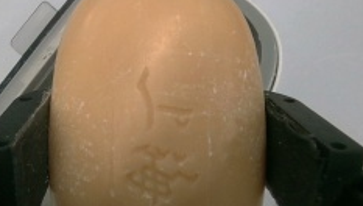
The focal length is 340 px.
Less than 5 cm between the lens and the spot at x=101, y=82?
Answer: no
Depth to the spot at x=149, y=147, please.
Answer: 7.7 cm
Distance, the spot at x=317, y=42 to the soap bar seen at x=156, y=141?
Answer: 15.0 cm
